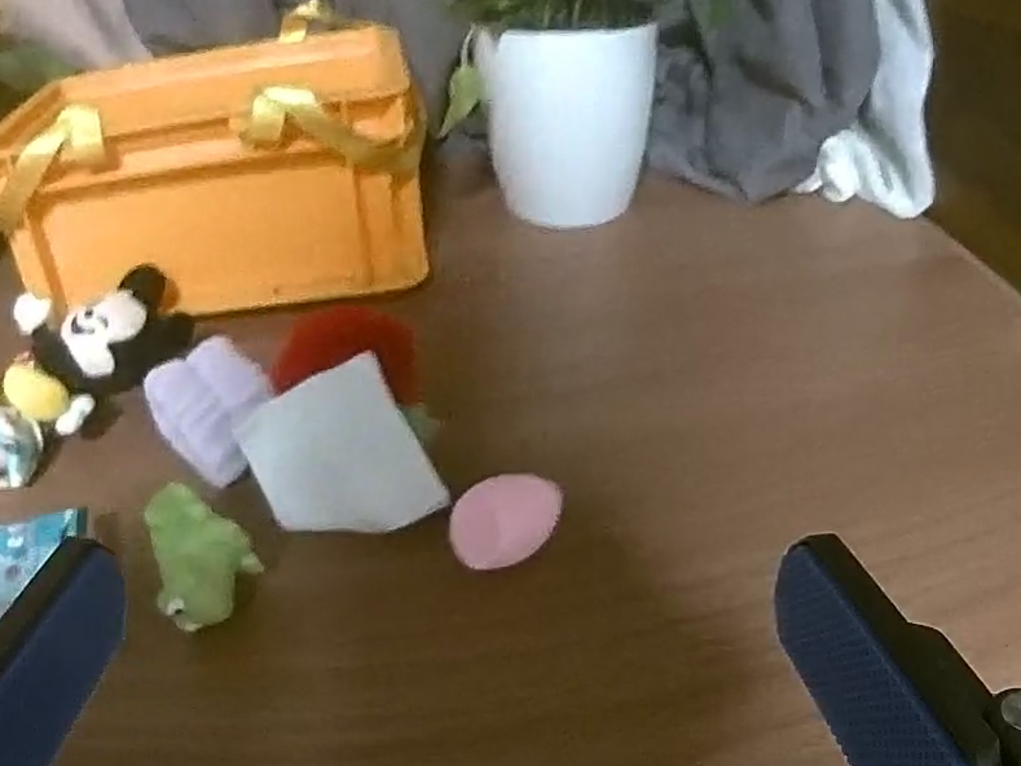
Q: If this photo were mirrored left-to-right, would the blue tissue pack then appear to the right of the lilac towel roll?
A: Yes.
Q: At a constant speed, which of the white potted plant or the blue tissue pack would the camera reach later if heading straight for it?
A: The white potted plant.
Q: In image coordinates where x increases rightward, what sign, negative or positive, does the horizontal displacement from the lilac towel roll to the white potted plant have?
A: Positive.
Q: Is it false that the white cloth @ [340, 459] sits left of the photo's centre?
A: No.
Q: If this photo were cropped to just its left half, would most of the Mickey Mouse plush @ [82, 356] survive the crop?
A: Yes.
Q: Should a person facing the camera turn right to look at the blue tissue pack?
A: Yes.
